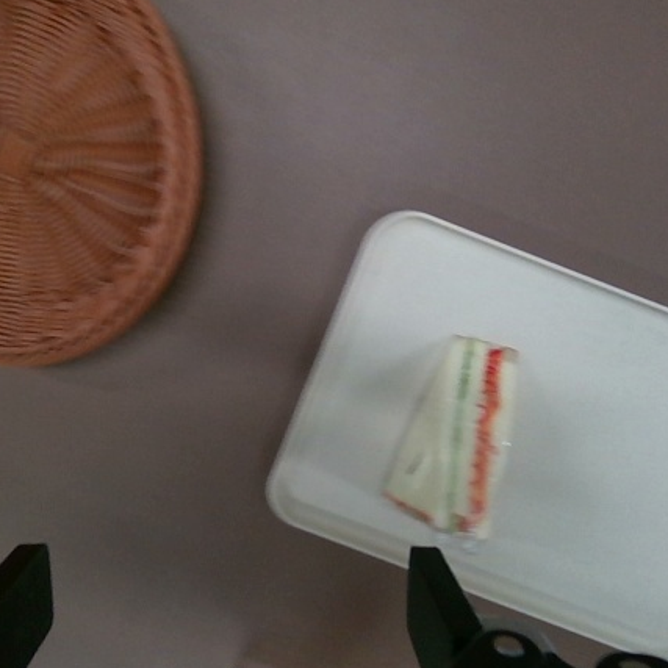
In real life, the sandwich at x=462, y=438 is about six inches long.
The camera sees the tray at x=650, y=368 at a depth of seventeen inches.
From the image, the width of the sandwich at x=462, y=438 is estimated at three inches.
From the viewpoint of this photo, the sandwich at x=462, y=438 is seventeen inches away.
